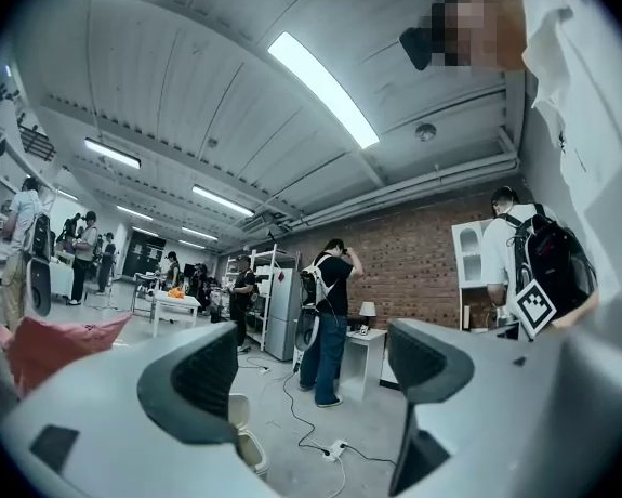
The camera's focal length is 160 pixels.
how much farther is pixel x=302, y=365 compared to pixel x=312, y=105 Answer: ~0.48 m
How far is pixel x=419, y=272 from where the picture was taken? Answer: ~1.85 m
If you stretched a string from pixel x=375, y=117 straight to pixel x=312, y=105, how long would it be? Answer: ~0.72 m
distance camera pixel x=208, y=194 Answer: ~2.49 m
